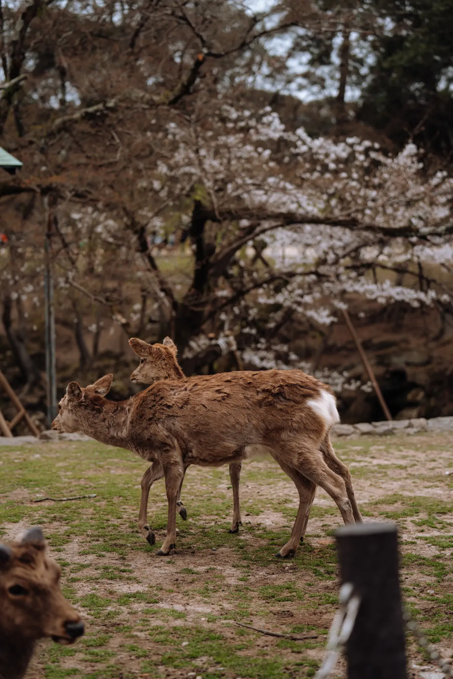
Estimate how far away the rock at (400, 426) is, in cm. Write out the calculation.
Edges: (388, 423), (410, 420)
Physical size ≈ 35.1 cm
Size in the image = √((410 - 388)² + (423 - 420)²) = 22 px
Focal length ≈ 760 px
Distance = focal length · physical size / size in the image = 760 · 35.1 / 22 = 1212.5 cm
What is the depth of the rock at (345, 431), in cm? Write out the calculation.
Edges: (331, 431), (355, 429)
Physical size ≈ 37.7 cm
Size in the image = √((355 - 331)² + (431 - 429)²) = 24 px
Distance = focal length · physical size / size in the image = 760 · 37.7 / 24 = 1193.8 cm
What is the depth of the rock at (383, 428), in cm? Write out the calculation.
Edges: (372, 425), (395, 423)
Physical size ≈ 36.2 cm
Size in the image = √((395 - 372)² + (425 - 423)²) = 23 px
Distance = focal length · physical size / size in the image = 760 · 36.2 / 23 = 1196.2 cm
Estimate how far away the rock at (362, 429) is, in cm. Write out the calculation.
Edges: (355, 428), (374, 428)
Physical size ≈ 29.7 cm
Size in the image = 374 - 355 = 19 px
Distance = focal length · physical size / size in the image = 760 · 29.7 / 19 = 1188.0 cm
